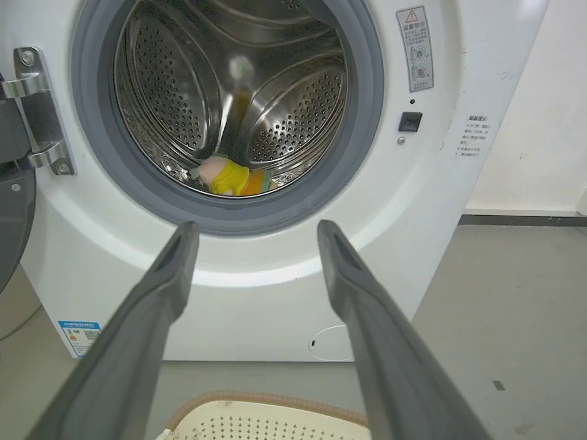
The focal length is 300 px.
[request] From where this photo was taken, how far away is the plush toy at x=230, y=178 in centimetres?
[reply] 56.3 centimetres.
[request] Guess how far the point at x=188, y=57 is from the lens. Use centimetres.
[reply] 62.4 centimetres.
[request] Okay, the point at x=424, y=38 versus the point at x=470, y=341: which one's closer to the camera?
[reply] The point at x=424, y=38.
[request] Measure how far the point at x=470, y=341 and the plush toy at x=230, y=178 are from each other. Use centimetres.
[reply] 63.2 centimetres.
[request] Distance from the point at x=433, y=264 to the point at x=433, y=102 in centimetres?
[reply] 23.3 centimetres.
[request] From this vantage point, how far off is the point at x=498, y=360 in centimetres?
[reply] 66.4 centimetres.
[request] I'd like the distance from the camera to the point at x=433, y=264. Use centimetres.
[reply] 45.7 centimetres.
[request] Estimate the camera's range to the point at x=249, y=315. Use centimetres.
[reply] 48.5 centimetres.
